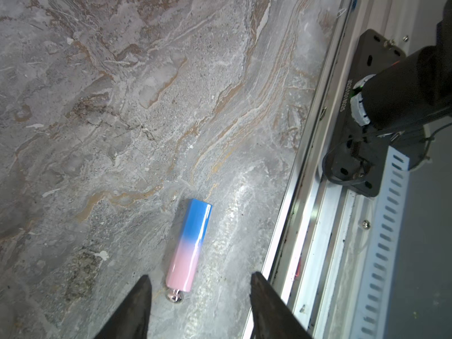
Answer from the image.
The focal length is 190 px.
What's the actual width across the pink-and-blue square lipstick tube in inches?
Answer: approximately 0.8 inches
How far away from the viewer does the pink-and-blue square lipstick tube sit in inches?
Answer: approximately 5.9 inches
